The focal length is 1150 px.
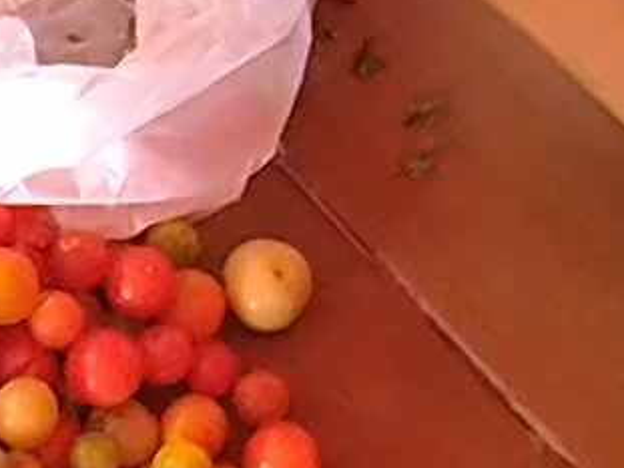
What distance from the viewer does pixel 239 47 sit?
1.052ft

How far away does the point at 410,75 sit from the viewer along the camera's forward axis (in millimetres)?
399

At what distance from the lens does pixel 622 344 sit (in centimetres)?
37.7

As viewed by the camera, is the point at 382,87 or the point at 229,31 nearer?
the point at 229,31

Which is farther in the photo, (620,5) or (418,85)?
(418,85)

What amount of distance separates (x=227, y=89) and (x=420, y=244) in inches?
3.28

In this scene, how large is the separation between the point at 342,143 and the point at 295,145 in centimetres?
1.6

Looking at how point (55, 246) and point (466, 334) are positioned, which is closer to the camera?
point (55, 246)

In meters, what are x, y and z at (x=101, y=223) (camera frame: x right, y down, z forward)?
(-0.061, -0.003, 0.326)

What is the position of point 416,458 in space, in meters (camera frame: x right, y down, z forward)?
(0.030, 0.067, 0.349)

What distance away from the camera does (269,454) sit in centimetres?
32.3

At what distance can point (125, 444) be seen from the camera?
1.041 ft

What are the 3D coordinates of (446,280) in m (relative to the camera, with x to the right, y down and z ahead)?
(0.042, 0.015, 0.374)

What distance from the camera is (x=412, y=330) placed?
1.201 ft

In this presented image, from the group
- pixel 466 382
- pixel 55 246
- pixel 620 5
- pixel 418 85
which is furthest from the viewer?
pixel 418 85

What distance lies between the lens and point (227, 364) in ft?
1.11

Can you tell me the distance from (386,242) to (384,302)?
0.02 metres

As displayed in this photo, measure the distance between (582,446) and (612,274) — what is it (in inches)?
2.38

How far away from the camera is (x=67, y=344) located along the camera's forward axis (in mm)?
310

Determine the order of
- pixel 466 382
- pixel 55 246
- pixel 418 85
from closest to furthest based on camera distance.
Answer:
1. pixel 55 246
2. pixel 466 382
3. pixel 418 85

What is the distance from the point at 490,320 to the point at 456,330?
12 mm

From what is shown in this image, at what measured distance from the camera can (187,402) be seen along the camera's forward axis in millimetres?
329

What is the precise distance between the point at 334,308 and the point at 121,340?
7.6cm
